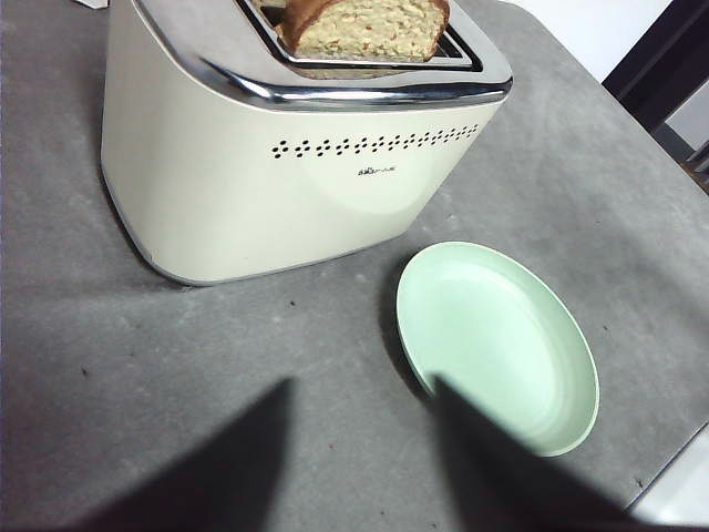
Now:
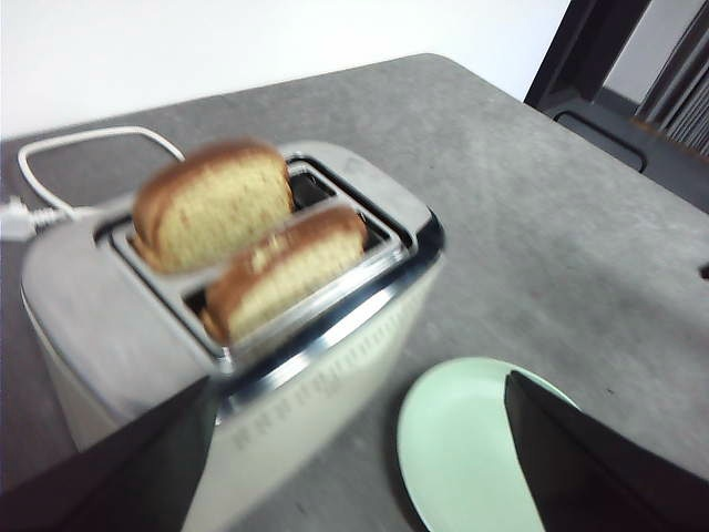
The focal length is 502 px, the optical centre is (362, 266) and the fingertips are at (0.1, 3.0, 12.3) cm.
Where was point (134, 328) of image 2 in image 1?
[213, 3]
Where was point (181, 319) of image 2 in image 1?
[256, 21]
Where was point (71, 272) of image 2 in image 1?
out of view
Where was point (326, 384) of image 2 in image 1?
[365, 153]
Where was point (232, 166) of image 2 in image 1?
out of view
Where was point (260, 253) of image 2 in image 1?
out of view
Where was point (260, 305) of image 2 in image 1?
[333, 39]
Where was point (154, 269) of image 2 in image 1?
out of view
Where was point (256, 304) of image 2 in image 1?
[330, 34]
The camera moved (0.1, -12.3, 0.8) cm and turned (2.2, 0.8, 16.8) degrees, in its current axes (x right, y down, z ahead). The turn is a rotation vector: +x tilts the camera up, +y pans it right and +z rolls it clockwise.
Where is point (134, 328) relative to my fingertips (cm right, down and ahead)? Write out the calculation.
Match in image 1: (213, 3)
Lens distortion: small
With the camera's turn undone = (213, 3) rotated by (-2.2, -0.8, -16.8) degrees = (142, 80)
Shift in y = 80 - 328 = -248 px
Pixels from centre = 80 - 266 = -186 px
Depth = (focal length * move down - pixels from centre * move ahead) / shift = (502 * (-12.3) - (-186) * 0.8) / (-248) = (-6174.6 - (-148.8)) / (-248) = -6025.8 / (-248) = 24.3 cm
Right of the camera = (x - centre x) * depth / focal length = (134 - 362) * 24.3 / 502 = -11.0 cm
Down from the camera = (y - centre y) * depth / focal length = (328 - 266) * 24.3 / 502 = 3.0 cm
From the fingertips = (right, down, depth) - fingertips = (-11.0, 3.0, 24.3) - (0.1, 3.0, 12.3) = (-11.1, 0.0, 12.0) cm
Between the fingers? no
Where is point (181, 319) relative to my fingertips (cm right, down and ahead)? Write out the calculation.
Match in image 1: (256, 21)
Lens distortion: small
With the camera's turn undone = (256, 21) rotated by (-2.2, -0.8, -16.8) degrees = (188, 85)
Shift in y = 85 - 319 = -234 px
Pixels from centre = 85 - 266 = -181 px
Depth = (focal length * move down - pixels from centre * move ahead) / shift = (502 * (-12.3) - (-181) * 0.8) / (-234) = (-6174.6 - (-144.8)) / (-234) = -6029.8 / (-234) = 25.8 cm
Right of the camera = (x - centre x) * depth / focal length = (181 - 362) * 25.8 / 502 = -9.3 cm
Down from the camera = (y - centre y) * depth / focal length = (319 - 266) * 25.8 / 502 = 2.7 cm
From the fingertips = (right, down, depth) - fingertips = (-9.3, 2.7, 25.8) - (0.1, 3.0, 12.3) = (-9.4, -0.3, 13.5) cm
Between the fingers? no
